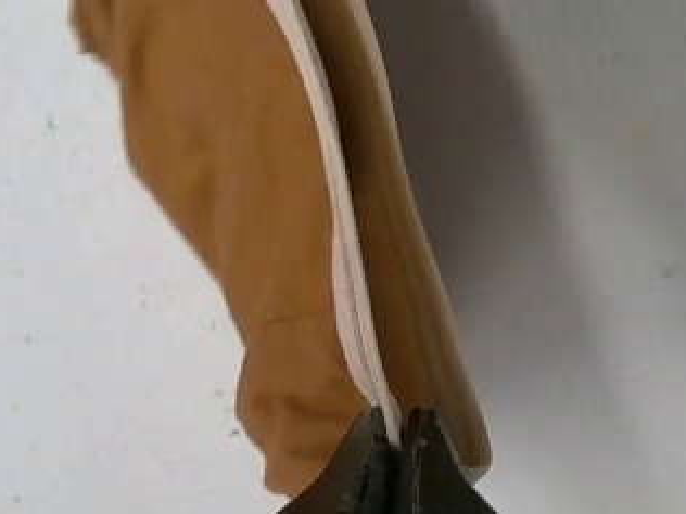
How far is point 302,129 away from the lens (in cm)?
24.1

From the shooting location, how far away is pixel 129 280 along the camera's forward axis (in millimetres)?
382

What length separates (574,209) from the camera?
254 millimetres

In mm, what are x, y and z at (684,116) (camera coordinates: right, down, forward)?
(96, -40, 229)

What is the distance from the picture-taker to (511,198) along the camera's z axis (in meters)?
0.266

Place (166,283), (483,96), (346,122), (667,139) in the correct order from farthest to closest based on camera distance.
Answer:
(166,283)
(483,96)
(667,139)
(346,122)

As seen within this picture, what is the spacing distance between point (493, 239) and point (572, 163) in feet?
0.121

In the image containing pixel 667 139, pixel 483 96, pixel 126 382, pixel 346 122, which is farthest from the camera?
pixel 126 382

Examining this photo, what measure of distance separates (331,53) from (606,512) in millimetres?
181

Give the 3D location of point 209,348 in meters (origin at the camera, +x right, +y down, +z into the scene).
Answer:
(-0.055, 0.038, 0.362)

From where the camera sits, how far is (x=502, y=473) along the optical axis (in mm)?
288

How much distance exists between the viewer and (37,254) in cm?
41.6

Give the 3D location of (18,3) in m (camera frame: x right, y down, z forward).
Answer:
(-0.138, -0.109, 0.387)

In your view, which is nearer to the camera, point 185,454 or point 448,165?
point 448,165

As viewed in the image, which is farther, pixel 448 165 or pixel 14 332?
pixel 14 332

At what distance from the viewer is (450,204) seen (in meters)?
0.279

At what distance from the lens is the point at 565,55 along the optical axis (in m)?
0.246

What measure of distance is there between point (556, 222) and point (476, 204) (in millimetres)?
28

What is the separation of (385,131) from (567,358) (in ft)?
0.417

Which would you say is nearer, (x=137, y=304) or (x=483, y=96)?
(x=483, y=96)

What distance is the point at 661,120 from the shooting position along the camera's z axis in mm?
233

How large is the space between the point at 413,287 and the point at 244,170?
0.112 m

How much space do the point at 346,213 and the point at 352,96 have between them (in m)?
0.024
